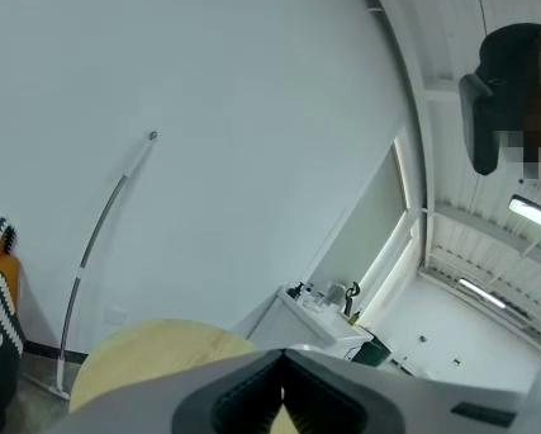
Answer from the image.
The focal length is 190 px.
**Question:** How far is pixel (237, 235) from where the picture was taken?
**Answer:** 0.853 metres

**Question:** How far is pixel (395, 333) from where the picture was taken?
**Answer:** 3.601 metres

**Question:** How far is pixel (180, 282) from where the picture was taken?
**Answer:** 0.751 metres

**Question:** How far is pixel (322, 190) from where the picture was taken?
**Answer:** 1.075 metres

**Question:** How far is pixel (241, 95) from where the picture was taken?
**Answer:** 0.693 metres

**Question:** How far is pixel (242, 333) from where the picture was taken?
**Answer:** 1.043 metres

